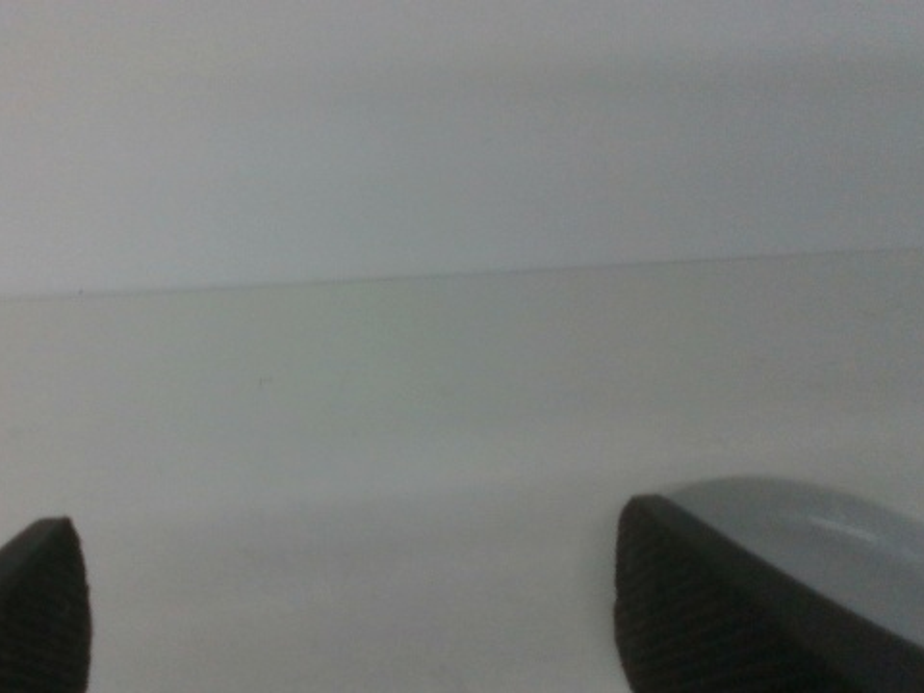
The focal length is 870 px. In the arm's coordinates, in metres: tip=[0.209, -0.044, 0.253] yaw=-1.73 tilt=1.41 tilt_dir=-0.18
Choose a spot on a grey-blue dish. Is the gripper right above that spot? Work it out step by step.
Grey-blue dish: pixel (821, 559)
Where the gripper would land: below the picture
Offset right in the picture: about 0.244 m
Offset up in the picture: about 0.217 m
Picture right, in the arm's axes = (cos(yaw), sin(yaw)) = (cos(-1.73), sin(-1.73)) = (-0.159, -0.987)
Picture up, in the arm's axes = (-sin(yaw), cos(yaw)) = (0.987, -0.159)
Move = offset right * picture right + offset up * picture up = 0.244 * (-0.159, -0.987) + 0.217 * (0.987, -0.159) = (0.175, -0.275) m
New position = tip + move = (0.209, -0.044) + (0.175, -0.275) = (0.384, -0.319) m
Length of the move = sqrt(0.175^2 + (-0.275)^2) = 0.326 m
Lined up (within 0.02 m)? 0.326 >= 0.02, so no
